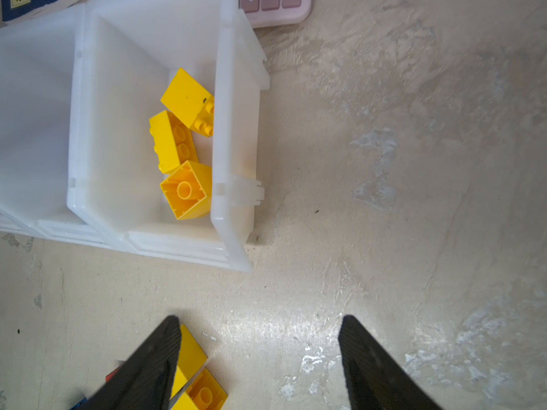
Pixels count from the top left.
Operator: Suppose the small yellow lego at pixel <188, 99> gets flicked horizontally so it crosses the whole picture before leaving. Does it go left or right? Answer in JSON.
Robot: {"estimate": "right"}
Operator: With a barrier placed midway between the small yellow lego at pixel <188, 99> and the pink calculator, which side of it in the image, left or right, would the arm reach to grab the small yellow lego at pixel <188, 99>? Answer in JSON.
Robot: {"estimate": "left"}
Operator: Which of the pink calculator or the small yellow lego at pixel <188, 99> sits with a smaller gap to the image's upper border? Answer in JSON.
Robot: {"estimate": "the pink calculator"}
